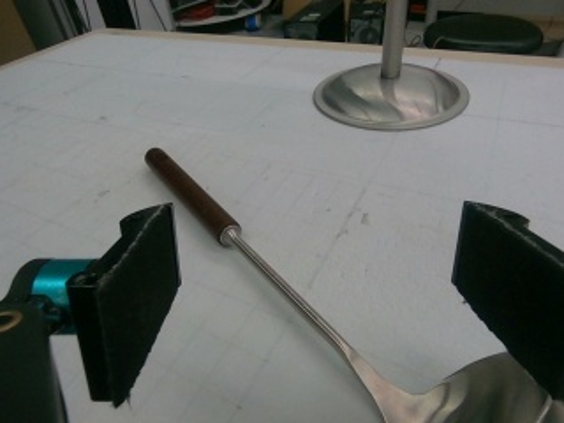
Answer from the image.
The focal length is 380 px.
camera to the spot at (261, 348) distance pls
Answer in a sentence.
The estimated depth of the spot at (261, 348) from the camera is 7 inches.

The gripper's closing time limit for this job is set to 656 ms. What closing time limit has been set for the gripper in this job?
The gripper's closing time limit is set to 656 ms.

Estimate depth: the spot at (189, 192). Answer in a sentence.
The camera is separated from the spot at (189, 192) by 10 inches.

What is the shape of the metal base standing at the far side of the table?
Round, like a disc.

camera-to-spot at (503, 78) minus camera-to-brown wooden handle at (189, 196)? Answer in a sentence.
The front-to-back separation from the brown wooden handle at (189, 196) back to the spot at (503, 78) is 5 inches.

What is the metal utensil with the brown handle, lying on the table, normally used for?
It is normally used for stirring, turning or serving food during cooking.

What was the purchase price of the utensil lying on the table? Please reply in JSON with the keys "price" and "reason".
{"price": null, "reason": "The price cannot be determined from the photo."}

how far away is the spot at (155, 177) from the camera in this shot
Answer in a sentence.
From the viewpoint of this photo, the spot at (155, 177) is 12 inches away.

